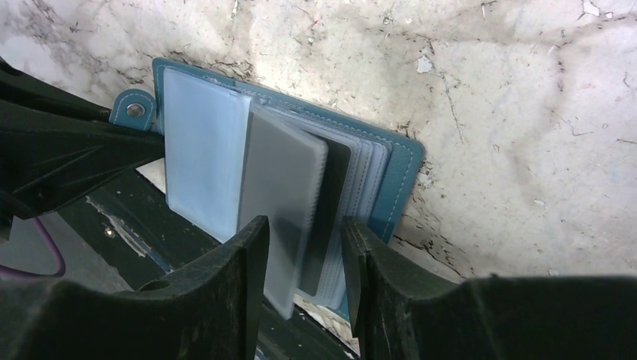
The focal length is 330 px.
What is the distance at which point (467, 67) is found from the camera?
0.386 feet

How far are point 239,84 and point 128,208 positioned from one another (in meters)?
0.174

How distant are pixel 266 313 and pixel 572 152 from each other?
7.54 inches

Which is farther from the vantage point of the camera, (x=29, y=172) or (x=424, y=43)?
(x=29, y=172)

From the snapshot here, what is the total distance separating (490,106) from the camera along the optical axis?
11.8 centimetres

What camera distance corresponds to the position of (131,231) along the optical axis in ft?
0.915

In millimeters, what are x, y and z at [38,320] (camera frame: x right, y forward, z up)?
(-27, 31, -13)

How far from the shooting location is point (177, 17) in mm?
183

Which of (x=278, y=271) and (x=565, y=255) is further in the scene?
(x=278, y=271)

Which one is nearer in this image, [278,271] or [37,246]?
[278,271]

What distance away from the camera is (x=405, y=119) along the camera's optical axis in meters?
0.135

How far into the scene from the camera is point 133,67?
8.54 inches

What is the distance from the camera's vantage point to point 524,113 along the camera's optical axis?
0.113 metres

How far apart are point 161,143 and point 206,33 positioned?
2.84 inches

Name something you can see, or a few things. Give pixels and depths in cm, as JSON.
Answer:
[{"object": "grey sleeve", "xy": [282, 203], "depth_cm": 16.5}, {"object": "dark card", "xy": [333, 214], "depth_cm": 15.5}]

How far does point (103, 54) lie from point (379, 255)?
0.812 ft

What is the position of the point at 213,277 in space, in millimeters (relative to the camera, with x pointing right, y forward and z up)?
(-26, 79, -23)

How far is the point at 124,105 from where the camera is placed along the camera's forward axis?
0.591 ft
